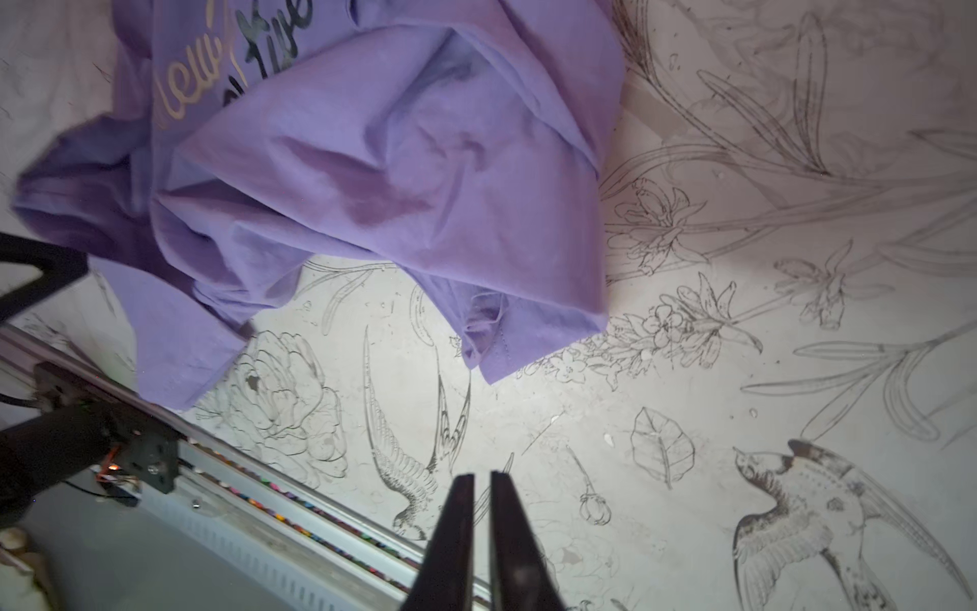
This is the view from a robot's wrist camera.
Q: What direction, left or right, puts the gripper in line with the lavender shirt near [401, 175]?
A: My answer: left.
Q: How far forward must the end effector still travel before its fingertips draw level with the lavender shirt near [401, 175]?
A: Approx. 127 mm.
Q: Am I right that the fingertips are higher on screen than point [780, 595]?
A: Yes.
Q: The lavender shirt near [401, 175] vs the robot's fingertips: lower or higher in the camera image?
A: In the camera image, the lavender shirt near [401, 175] appears higher than the robot's fingertips.
